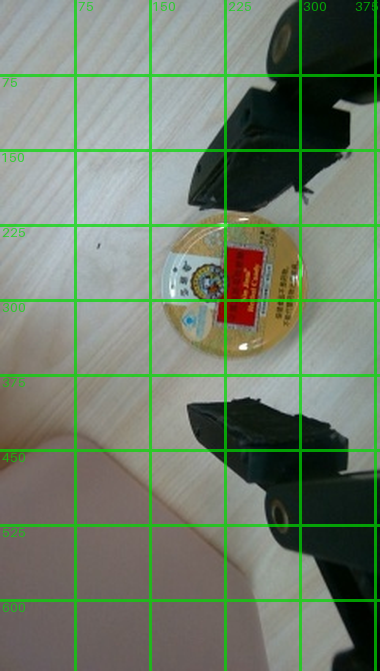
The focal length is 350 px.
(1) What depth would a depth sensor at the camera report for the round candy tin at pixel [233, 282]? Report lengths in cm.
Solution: 16.4
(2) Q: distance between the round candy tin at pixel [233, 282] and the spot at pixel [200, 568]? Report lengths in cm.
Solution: 13.7
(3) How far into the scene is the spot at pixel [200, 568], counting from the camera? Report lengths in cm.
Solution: 16.3
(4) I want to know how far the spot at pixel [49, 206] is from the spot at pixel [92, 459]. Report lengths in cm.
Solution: 13.9
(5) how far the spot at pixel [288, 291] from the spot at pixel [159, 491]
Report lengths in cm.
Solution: 13.0
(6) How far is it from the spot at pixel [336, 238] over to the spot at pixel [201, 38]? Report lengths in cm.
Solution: 12.8
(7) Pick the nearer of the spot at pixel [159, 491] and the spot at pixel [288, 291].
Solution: spot at pixel [288, 291]
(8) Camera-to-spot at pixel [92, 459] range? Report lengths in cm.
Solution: 17.6
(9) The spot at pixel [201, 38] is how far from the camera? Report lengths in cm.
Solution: 18.1
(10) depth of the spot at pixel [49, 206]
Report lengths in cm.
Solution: 19.0
